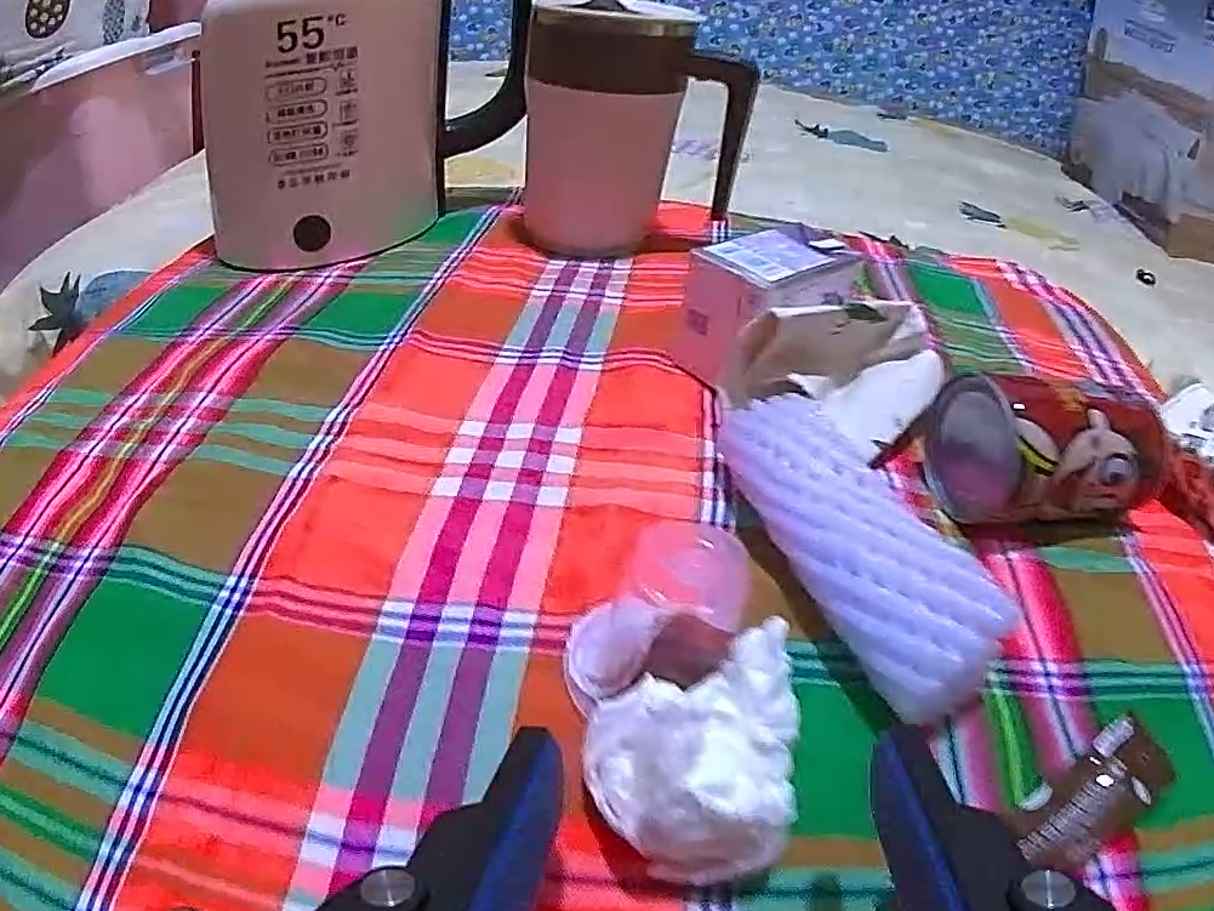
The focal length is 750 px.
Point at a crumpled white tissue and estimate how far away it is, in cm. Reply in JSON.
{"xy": [695, 766], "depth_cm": 13.1}
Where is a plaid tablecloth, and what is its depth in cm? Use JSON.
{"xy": [264, 493], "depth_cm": 20.6}
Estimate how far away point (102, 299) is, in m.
0.44
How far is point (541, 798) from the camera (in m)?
0.10
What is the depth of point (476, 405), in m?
0.26
